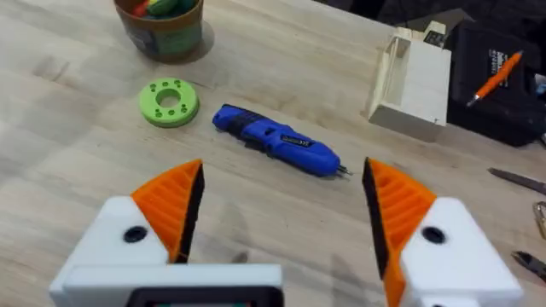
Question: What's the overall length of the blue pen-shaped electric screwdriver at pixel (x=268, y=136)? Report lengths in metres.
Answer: 0.223m

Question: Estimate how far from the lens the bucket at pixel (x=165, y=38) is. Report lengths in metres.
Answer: 0.496m

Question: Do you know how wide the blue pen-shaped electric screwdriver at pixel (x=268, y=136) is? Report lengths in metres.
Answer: 0.051m

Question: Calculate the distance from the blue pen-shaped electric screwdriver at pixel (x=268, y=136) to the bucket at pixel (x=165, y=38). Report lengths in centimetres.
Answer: 22.8cm

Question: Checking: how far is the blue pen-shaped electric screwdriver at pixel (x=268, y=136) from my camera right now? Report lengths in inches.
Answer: 18.3in

